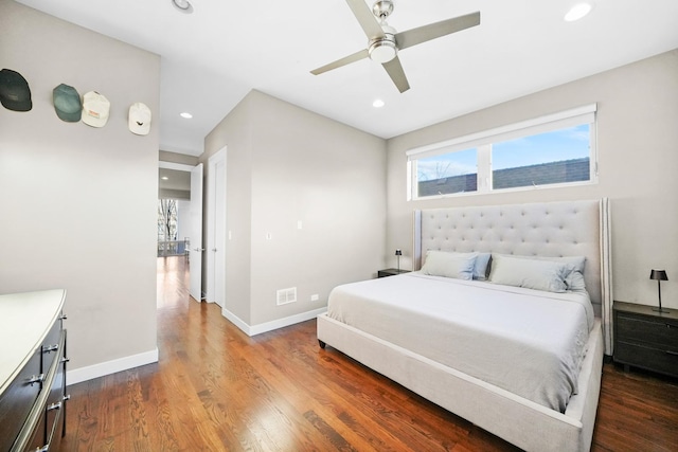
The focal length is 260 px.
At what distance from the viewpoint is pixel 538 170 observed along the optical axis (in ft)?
10.3

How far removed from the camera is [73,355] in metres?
2.04

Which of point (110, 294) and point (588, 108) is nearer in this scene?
point (110, 294)

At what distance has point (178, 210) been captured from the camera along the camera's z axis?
1191cm

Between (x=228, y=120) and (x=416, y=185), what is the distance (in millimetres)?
3048

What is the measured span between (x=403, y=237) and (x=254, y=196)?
2.54 metres

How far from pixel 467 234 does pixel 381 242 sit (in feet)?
4.87

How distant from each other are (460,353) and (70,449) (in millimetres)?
2292

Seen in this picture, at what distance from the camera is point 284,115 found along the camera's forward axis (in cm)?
332

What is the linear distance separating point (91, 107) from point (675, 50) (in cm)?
500

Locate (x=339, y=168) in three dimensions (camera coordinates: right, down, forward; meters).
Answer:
(0.01, -0.86, 3.95)

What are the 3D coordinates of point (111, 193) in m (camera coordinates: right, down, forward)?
(-1.90, -0.27, 2.19)

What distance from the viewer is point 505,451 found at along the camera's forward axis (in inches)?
56.8

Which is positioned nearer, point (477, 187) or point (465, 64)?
point (465, 64)

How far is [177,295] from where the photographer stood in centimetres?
479

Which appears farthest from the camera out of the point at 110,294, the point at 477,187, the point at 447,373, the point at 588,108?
the point at 477,187

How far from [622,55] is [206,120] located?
480 cm

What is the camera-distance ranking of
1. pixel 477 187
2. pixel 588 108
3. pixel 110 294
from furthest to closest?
pixel 477 187 > pixel 588 108 > pixel 110 294

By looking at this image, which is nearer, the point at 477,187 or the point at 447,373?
the point at 447,373

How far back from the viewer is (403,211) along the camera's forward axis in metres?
4.44

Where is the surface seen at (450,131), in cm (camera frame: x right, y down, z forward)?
(162, -136, 380)

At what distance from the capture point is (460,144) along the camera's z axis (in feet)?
12.2

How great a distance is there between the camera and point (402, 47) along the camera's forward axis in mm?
1717
